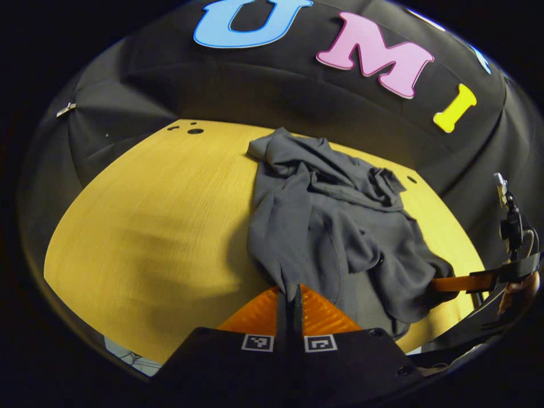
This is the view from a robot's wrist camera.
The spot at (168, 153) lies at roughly 39.5 cm from the camera.
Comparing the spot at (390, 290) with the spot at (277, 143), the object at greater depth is the spot at (277, 143).
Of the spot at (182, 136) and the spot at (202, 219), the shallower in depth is the spot at (202, 219).
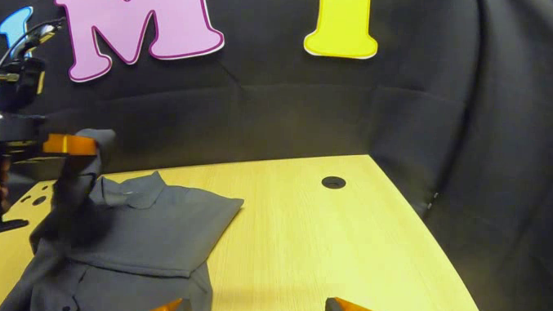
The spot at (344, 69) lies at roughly 53.1 cm from the camera.
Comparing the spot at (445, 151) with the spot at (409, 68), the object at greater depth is the spot at (445, 151).
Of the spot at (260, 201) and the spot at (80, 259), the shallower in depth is the spot at (80, 259).
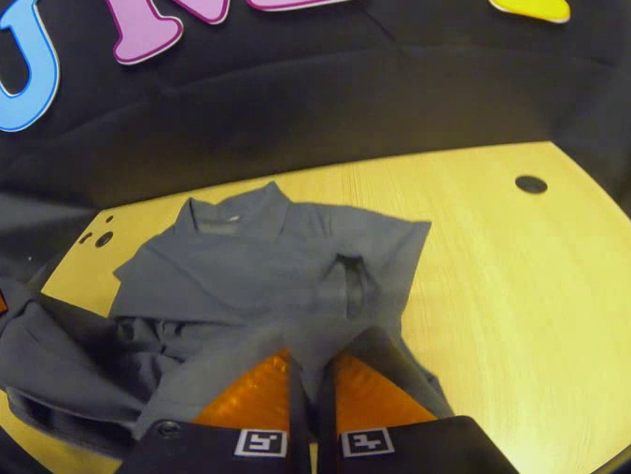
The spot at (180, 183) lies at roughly 56.2 cm from the camera.
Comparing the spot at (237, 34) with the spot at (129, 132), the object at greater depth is the spot at (129, 132).
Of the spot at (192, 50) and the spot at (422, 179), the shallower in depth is the spot at (192, 50).
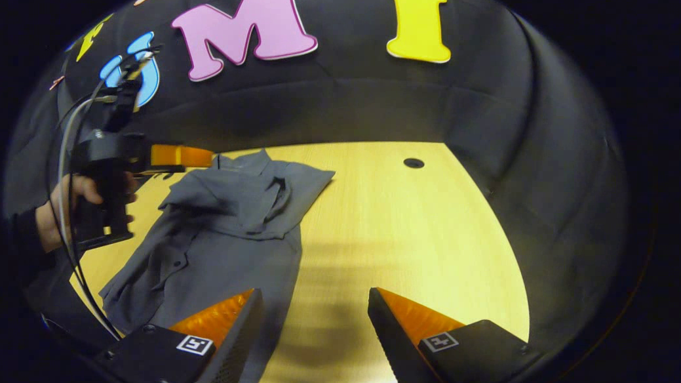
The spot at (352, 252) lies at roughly 31.9 cm from the camera.
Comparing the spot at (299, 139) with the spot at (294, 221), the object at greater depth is the spot at (299, 139).
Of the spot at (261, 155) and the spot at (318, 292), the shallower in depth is the spot at (318, 292).
